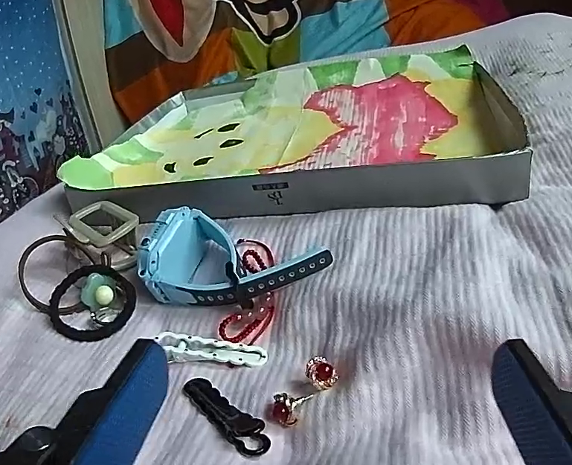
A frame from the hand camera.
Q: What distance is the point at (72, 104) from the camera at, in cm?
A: 124.6cm.
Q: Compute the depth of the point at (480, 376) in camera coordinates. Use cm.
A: Roughly 15.8cm from the viewpoint.
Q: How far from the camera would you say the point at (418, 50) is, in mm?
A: 541mm.
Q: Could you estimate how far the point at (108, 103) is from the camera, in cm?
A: 143.5cm or so.
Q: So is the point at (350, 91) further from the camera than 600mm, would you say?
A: No
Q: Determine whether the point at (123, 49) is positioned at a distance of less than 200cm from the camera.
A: Yes
